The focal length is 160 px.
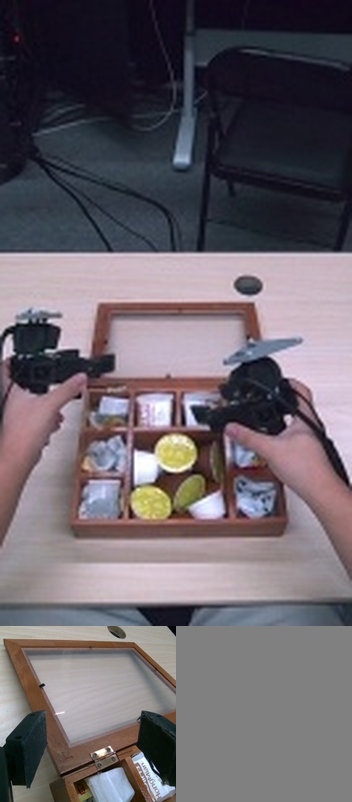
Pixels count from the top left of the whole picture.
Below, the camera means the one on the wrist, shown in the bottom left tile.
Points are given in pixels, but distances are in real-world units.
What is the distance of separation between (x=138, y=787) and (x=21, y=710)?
0.486 feet

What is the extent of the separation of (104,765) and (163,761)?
68mm

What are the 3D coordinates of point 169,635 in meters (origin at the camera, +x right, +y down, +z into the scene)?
(0.243, -0.238, 0.489)

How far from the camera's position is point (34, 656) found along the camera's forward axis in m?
0.232

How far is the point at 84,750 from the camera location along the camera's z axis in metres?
0.141

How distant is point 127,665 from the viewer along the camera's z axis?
0.320 meters

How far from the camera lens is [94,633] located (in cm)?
33.0

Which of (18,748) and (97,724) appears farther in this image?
(97,724)

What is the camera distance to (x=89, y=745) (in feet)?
0.481

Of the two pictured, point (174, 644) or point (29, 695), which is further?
point (174, 644)

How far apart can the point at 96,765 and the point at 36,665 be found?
0.166 metres

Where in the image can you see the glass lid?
[100,687]

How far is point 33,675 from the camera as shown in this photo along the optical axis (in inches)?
7.14

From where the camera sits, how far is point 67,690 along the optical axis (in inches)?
8.94

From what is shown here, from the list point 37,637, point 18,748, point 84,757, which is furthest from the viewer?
point 37,637

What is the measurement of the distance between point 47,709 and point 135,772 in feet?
0.337

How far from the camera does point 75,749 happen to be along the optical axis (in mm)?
140

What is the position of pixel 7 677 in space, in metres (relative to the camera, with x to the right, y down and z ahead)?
(-0.103, -0.048, 0.199)
